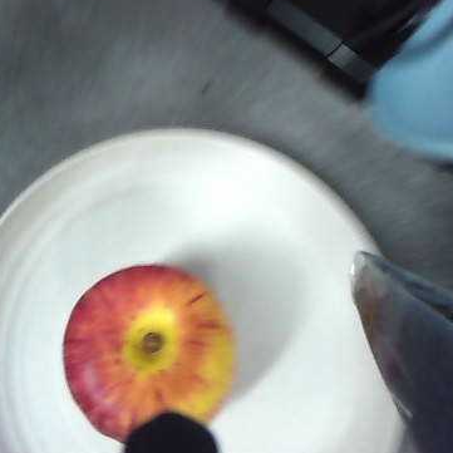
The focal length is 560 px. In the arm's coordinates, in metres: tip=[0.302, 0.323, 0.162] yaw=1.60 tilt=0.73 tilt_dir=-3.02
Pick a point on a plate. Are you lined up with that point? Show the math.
Plate: at (215, 205)
Spot straight below the gripper: (175, 304)
Gap right in the picture ≈ 0.018 m
Gap up in the picture ≈ 0.053 m
Picture right, in the arm's axes = (cos(yaw), sin(yaw)) = (cos(1.60), sin(1.60)) = (-0.029, 1.000)
Picture up, in the arm's axes = (-sin(yaw), cos(yaw)) = (-1.000, -0.029)
Move = gap right · picture right + gap up · picture up = 0.018 · (-0.029, 1.000) + 0.053 · (-1.000, -0.029) = (-0.054, 0.016) m
Goal = tip + move = (0.302, 0.323) + (-0.054, 0.016) = (0.248, 0.339) m
Length of the move = √((-0.054)² + 0.016²) = 0.056 m
Lined up (within 0.02 m)? 0.056 ≥ 0.02, so no
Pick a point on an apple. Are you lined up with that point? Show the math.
Apple: at (147, 345)
Spot straight below the gripper: (175, 304)
Gap right in the picture ≈ -0.010 m
Gap up in the picture ≈ -0.015 m
Picture right, in the arm's axes = (cos(yaw), sin(yaw)) = (cos(1.60), sin(1.60)) = (-0.029, 1.000)
Picture up, in the arm's axes = (-sin(yaw), cos(yaw)) = (-1.000, -0.029)
Move = gap right · picture right + gap up · picture up = -0.010 · (-0.029, 1.000) + (-0.015) · (-1.000, -0.029) = (0.015, -0.010) m
Goal = tip + move = (0.302, 0.323) + (0.015, -0.010) = (0.317, 0.313) m
Length of the move = √(0.015² + (-0.010)²) = 0.018 m
Lined up (within 0.02 m)? 0.018 < 0.02, so yes
